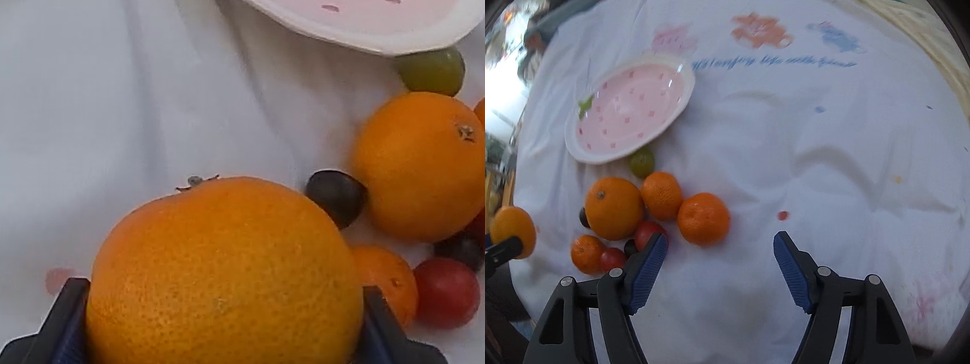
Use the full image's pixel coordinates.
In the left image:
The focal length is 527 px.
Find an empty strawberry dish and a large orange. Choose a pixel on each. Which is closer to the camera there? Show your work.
Empty strawberry dish: at (461, 18), depth ≈ 23.4 cm
Large orange: at (223, 301), depth ≈ 8.9 cm
Comparison: 8.9 < 23.4
Answer: large orange
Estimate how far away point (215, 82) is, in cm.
20.9
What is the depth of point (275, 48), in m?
0.229
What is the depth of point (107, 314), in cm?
9.4
